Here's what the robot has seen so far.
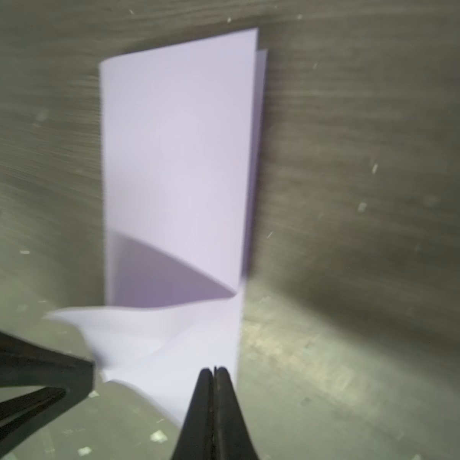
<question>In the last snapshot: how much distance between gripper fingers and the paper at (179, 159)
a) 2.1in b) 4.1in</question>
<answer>b) 4.1in</answer>
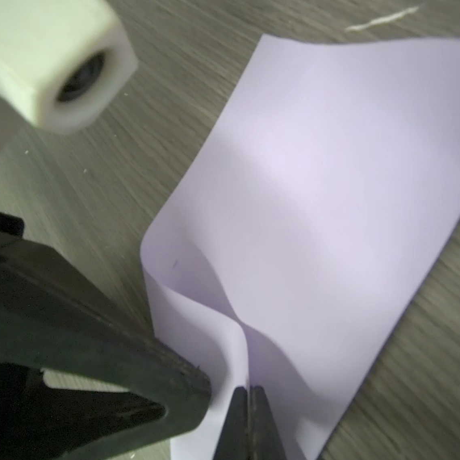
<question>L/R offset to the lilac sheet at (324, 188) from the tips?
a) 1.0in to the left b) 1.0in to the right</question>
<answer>b) 1.0in to the right</answer>
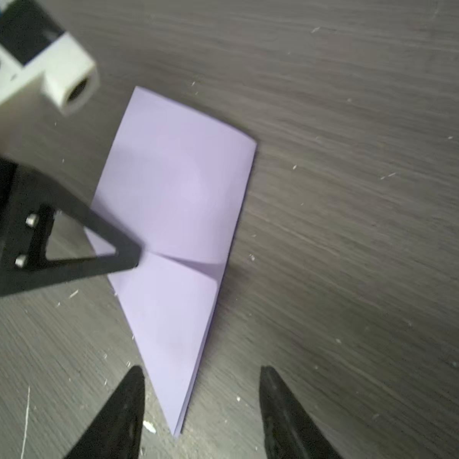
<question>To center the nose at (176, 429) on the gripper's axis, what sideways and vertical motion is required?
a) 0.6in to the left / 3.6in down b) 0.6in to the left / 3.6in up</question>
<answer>a) 0.6in to the left / 3.6in down</answer>
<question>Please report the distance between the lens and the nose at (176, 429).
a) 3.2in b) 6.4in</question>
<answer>b) 6.4in</answer>
